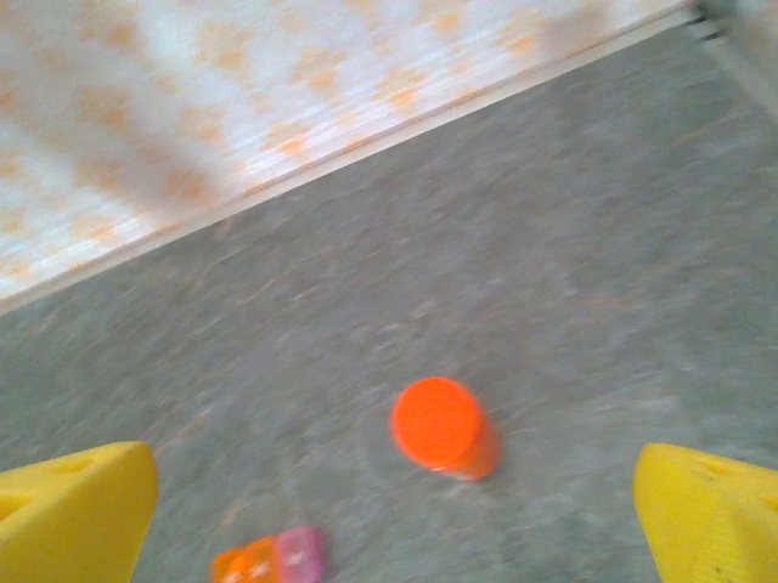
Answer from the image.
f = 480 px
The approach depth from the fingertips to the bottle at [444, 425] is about 14.4 centimeters.
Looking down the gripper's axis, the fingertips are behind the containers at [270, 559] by 16.3 centimeters.
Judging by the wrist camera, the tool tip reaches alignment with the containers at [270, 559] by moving down.
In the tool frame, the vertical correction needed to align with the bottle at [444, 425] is 12.0 centimeters down.
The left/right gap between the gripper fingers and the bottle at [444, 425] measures 2.9 centimeters to the right.
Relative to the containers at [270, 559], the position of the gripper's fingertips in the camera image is higher.
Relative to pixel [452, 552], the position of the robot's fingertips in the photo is higher.
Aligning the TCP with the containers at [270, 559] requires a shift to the left.
